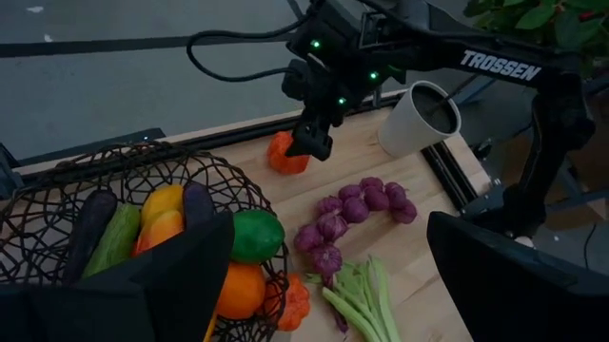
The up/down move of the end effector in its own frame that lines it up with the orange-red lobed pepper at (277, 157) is 4.0 inches down.
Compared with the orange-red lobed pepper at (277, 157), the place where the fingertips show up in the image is lower.
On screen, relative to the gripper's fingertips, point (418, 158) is higher.
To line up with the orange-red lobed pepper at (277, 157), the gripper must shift left.
